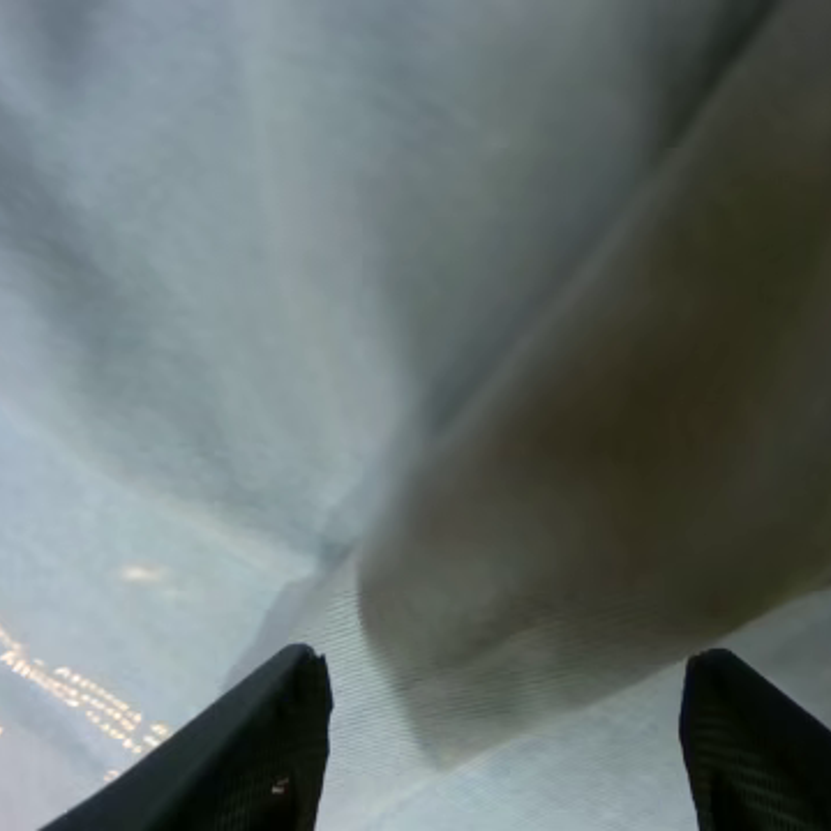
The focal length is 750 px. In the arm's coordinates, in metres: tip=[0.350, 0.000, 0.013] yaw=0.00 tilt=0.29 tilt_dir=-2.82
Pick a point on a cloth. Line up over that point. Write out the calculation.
Cloth: pixel (435, 335)
Spot straight below the gripper: (543, 574)
Error right in the image ≈ -0.016 m
Error up in the image ≈ 0.037 m
Image right, in the arm's axes = (cos(yaw), sin(yaw)) = (cos(0.00), sin(0.00)) = (1.000, 0.000)
Image up, in the arm's axes = (-sin(yaw), cos(yaw)) = (0.000, 1.000)
Move = error right × image right + error up × image up = -0.016 × (1.000, 0.000) + 0.037 × (0.000, 1.000) = (-0.016, 0.037) m
New position = tip + move = (0.350, 0.000) + (-0.016, 0.037) = (0.334, 0.037) m
Distance to move = √((-0.016)² + 0.037²) = 0.040 m
Lined up before the move (within 0.02 m)? 0.040 ≥ 0.02, so no
